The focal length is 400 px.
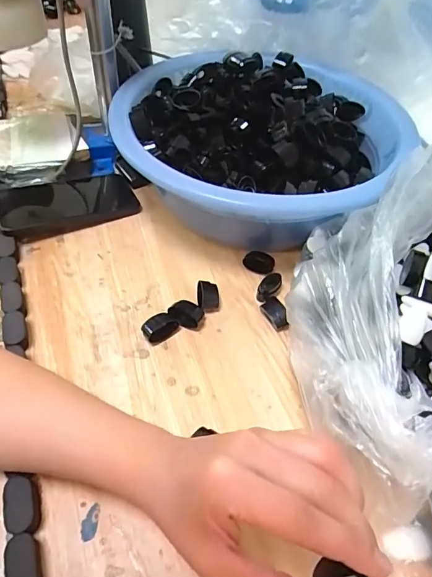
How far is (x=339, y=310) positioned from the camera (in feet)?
0.973

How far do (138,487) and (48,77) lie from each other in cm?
71.4

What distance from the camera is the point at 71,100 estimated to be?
2.150ft

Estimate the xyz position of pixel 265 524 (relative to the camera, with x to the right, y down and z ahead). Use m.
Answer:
(0.022, 0.105, 0.180)

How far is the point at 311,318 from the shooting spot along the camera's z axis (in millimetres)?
300

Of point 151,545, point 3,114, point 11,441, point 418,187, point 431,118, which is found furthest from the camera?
point 3,114

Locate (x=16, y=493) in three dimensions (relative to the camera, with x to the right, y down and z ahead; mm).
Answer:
(-139, 142, 279)

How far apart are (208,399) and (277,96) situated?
0.412 m

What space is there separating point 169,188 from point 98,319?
148 millimetres

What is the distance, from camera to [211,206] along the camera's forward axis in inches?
15.07

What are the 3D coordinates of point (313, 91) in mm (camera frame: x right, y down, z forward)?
(139, -281, 571)

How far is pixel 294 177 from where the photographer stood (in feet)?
1.562

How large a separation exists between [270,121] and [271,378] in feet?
1.155

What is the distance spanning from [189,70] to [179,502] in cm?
59.3

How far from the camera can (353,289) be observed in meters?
0.292

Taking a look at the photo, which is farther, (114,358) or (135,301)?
(135,301)

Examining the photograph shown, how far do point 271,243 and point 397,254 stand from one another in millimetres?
154

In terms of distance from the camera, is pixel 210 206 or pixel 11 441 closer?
pixel 11 441

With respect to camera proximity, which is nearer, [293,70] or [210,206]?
[210,206]

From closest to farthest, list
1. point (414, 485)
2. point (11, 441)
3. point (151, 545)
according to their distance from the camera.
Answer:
point (414, 485) < point (11, 441) < point (151, 545)

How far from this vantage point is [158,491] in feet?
0.714

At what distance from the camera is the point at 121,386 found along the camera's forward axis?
356mm

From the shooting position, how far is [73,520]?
286mm
